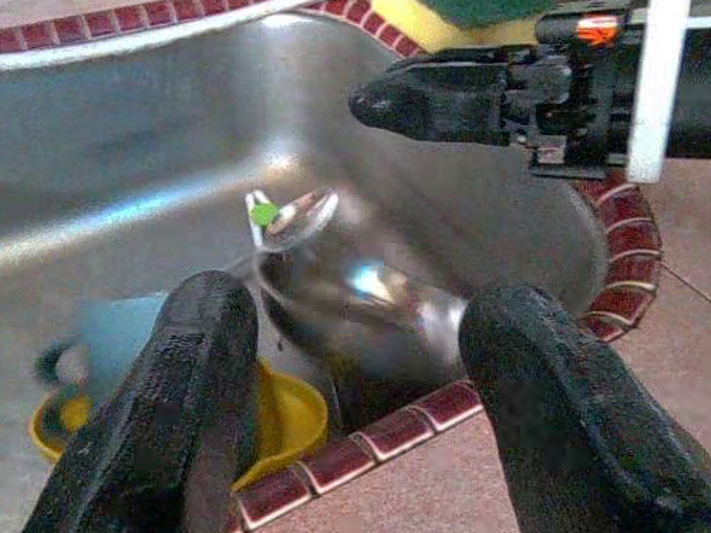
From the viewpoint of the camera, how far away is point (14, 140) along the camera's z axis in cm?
36.1

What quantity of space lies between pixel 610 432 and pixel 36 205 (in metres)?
0.424

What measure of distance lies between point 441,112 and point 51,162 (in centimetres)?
29.2

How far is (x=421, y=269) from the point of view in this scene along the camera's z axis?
0.390 m

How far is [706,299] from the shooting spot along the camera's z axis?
20.6 centimetres

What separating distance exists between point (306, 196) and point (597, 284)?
0.273m

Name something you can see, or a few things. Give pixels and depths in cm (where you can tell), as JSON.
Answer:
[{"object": "blurred bowl", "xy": [351, 300]}, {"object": "teal cup", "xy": [124, 337], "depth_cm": 24.8}, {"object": "yellow dish", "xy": [280, 422], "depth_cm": 29.2}]

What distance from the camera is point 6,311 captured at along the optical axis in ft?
1.239

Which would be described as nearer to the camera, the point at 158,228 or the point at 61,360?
the point at 61,360

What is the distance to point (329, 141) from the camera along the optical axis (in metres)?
0.441

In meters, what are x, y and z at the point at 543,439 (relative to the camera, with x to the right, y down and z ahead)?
(0.025, 0.023, 0.078)

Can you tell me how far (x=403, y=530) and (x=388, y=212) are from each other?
11.43 inches

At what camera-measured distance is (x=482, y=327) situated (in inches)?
4.02

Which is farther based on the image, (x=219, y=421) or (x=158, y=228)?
(x=158, y=228)

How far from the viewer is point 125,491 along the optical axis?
58mm

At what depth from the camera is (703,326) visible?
0.196 metres

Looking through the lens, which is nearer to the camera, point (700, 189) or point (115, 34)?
point (700, 189)

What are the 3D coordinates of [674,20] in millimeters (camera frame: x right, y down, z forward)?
(94, -73, 174)
